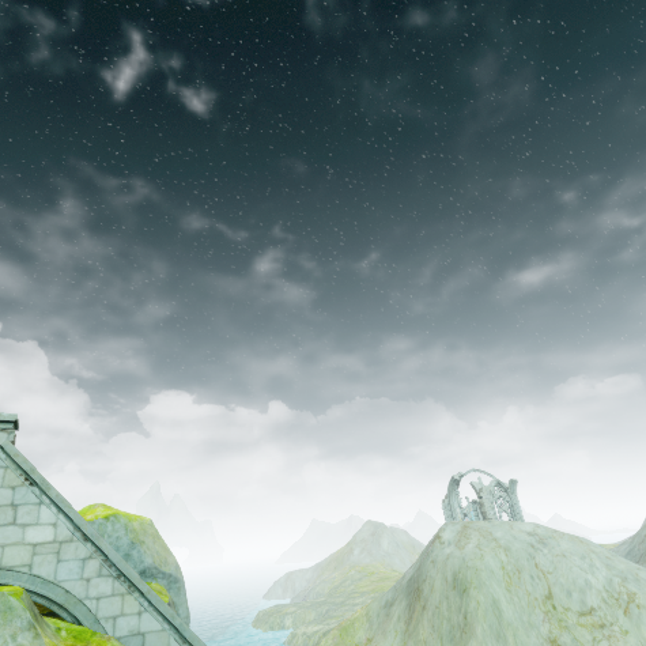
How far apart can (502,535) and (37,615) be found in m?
29.8

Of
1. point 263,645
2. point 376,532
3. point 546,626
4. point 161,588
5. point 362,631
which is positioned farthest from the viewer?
point 376,532

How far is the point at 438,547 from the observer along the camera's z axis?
30691 mm

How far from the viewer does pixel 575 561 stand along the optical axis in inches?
1067

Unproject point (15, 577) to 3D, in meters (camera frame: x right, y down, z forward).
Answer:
(-6.08, 5.05, 7.93)

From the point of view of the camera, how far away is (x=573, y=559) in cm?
2718

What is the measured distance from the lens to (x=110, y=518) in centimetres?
1240

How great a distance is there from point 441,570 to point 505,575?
4049 mm

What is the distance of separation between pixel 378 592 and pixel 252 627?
640 inches

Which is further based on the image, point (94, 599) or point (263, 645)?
point (263, 645)

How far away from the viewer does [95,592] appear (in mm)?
8418

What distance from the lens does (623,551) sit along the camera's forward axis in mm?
34628

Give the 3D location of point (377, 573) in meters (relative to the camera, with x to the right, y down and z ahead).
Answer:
(7.60, 36.34, 61.04)

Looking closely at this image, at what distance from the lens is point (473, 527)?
102ft

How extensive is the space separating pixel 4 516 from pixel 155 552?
565cm

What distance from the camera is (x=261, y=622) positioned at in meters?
49.2

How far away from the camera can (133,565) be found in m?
11.9

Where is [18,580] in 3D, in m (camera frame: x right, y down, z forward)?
(-6.03, 5.11, 7.93)

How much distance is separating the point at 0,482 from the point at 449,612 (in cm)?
2793

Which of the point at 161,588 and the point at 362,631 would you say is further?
the point at 362,631

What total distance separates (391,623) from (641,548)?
64.1ft

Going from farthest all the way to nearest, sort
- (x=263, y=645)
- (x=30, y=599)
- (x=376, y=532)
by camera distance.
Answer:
(x=376, y=532) → (x=263, y=645) → (x=30, y=599)

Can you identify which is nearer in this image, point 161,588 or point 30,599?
point 30,599
